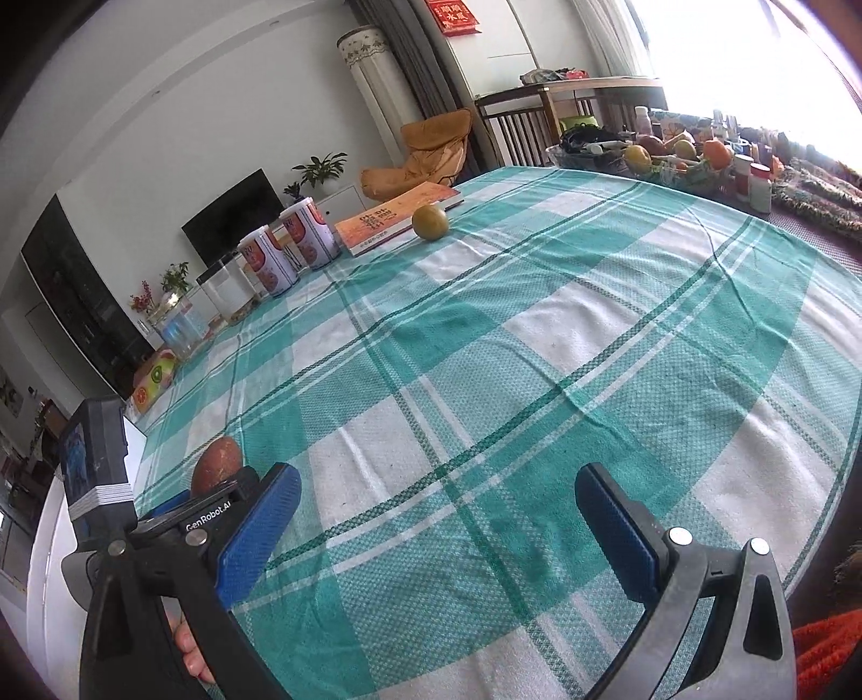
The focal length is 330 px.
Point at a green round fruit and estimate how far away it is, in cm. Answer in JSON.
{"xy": [429, 220], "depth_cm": 40.0}
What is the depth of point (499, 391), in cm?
20.3
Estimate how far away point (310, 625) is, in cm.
12.9
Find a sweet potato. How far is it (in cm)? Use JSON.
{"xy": [215, 471], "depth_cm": 20.8}
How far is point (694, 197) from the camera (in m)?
0.282
